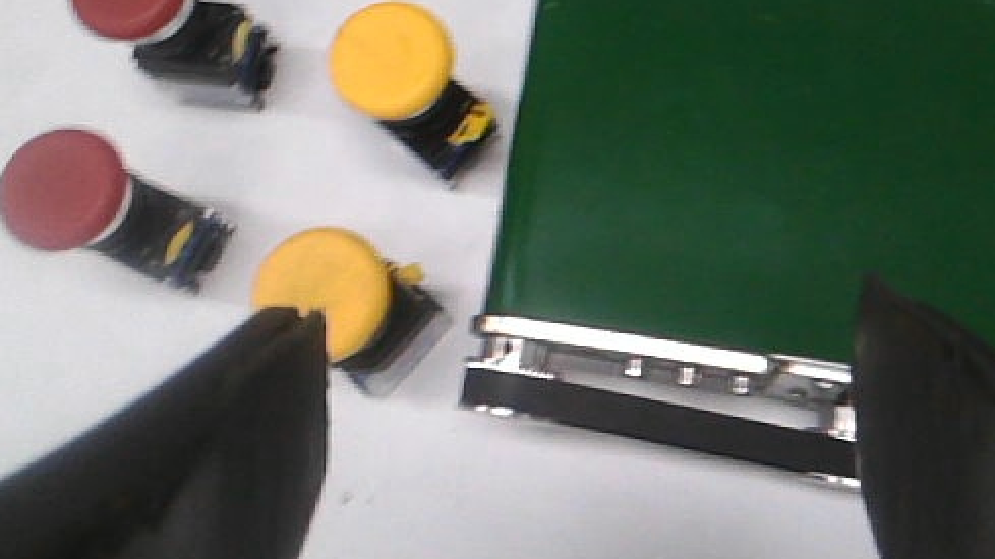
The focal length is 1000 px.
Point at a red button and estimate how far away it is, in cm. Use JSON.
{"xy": [64, 183], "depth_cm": 29.3}
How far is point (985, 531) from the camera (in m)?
0.09
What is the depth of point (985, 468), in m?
0.09
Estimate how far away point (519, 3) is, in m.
0.38
